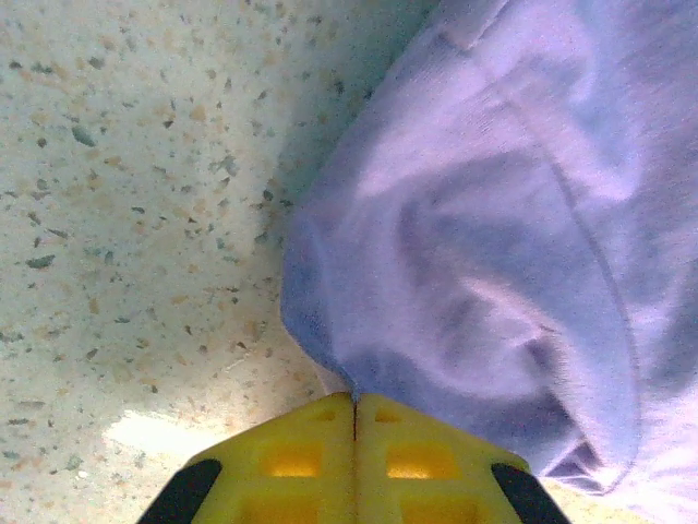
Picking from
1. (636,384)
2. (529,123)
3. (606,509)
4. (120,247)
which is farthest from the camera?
(606,509)

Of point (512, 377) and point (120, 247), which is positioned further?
point (512, 377)

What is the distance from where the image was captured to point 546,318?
0.393ft

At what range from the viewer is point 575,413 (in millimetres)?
125

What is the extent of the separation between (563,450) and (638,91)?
10.6cm

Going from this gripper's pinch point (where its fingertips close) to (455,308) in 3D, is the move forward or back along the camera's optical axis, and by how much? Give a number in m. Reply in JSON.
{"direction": "forward", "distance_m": 0.026}

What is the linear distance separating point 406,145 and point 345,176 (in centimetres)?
1.7

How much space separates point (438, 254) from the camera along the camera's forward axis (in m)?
0.115

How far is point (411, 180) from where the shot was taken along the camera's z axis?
10.8cm

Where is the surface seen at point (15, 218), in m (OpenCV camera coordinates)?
(-0.063, -0.008, 0.079)

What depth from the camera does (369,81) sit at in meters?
0.104

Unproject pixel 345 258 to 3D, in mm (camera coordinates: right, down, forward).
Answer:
(-1, -1, 107)

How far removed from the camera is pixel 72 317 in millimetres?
87

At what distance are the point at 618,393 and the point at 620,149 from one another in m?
0.073

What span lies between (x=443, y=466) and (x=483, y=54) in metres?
0.089

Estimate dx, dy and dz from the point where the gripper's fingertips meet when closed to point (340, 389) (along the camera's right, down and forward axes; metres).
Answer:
(-0.003, -0.002, 0.016)

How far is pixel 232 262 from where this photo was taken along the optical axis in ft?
0.324

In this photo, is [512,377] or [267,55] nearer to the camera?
[267,55]

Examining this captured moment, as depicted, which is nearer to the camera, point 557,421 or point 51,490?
point 51,490

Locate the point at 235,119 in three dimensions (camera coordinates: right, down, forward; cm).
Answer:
(-2.5, -3.1, 9.2)

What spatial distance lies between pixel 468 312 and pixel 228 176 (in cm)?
7.3

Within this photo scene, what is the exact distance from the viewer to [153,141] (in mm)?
86

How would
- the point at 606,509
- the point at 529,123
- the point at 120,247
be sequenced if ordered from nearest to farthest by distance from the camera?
the point at 120,247 < the point at 529,123 < the point at 606,509

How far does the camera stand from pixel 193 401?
102 millimetres

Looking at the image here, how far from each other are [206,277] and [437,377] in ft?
0.230

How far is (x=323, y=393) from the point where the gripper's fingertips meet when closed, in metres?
0.026

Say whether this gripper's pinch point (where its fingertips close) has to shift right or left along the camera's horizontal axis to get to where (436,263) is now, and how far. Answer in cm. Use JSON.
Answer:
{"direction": "right", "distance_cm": 2.3}
